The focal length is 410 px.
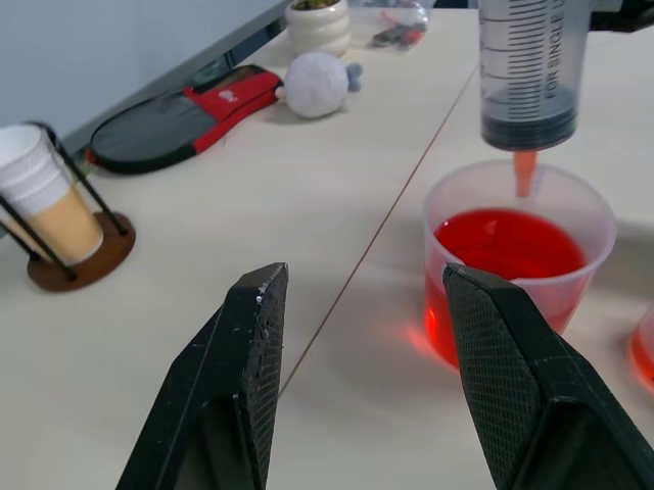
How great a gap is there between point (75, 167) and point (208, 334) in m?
0.34

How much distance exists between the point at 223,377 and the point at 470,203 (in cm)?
21.2

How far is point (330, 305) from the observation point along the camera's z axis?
300 millimetres

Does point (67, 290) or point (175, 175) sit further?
point (175, 175)

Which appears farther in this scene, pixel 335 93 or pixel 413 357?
pixel 335 93

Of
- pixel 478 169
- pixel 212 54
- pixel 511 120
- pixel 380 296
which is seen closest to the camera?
pixel 511 120

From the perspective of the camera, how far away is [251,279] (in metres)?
0.08

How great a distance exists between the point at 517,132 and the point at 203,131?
408 millimetres

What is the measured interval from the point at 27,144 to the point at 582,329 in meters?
0.43

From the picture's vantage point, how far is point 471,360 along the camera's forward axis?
0.280 feet

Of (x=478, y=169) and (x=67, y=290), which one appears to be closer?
(x=478, y=169)

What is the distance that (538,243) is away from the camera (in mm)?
225

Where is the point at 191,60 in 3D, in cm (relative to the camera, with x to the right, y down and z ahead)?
(-26.4, -36.7, 79.1)

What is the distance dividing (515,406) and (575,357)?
0.01 m

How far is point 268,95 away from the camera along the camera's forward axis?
1.742ft

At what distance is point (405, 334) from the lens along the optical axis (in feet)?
0.90

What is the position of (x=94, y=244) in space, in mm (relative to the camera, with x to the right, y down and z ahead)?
(-207, -2, 361)

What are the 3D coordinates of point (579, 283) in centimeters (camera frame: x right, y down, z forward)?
(11.7, 1.7, 18.4)

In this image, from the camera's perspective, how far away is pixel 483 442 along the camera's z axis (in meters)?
0.08

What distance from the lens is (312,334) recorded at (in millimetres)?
286

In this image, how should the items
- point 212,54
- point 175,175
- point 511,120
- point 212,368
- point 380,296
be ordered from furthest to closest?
1. point 212,54
2. point 175,175
3. point 380,296
4. point 511,120
5. point 212,368

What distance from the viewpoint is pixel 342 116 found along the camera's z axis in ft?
1.62

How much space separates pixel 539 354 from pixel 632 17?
18.8 centimetres
